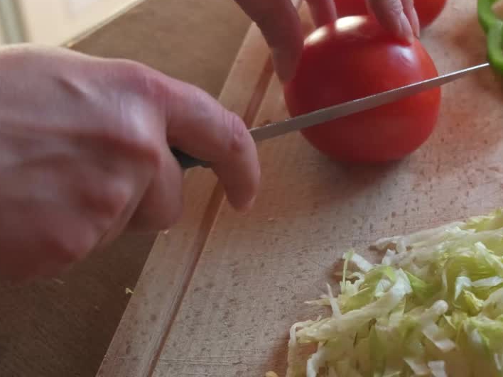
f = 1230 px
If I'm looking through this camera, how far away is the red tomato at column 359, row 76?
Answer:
57.9 cm
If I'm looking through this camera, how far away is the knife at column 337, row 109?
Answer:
55.4 cm
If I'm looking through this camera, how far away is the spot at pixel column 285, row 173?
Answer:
61.2 cm
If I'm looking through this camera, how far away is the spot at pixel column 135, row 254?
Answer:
58.2 cm
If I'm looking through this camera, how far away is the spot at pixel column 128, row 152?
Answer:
43.3 cm
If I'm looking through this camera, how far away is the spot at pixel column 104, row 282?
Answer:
57.0 cm
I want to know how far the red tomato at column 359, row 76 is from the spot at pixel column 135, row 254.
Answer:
13.5 cm
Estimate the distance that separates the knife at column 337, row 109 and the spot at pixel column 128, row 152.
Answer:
14.2 cm
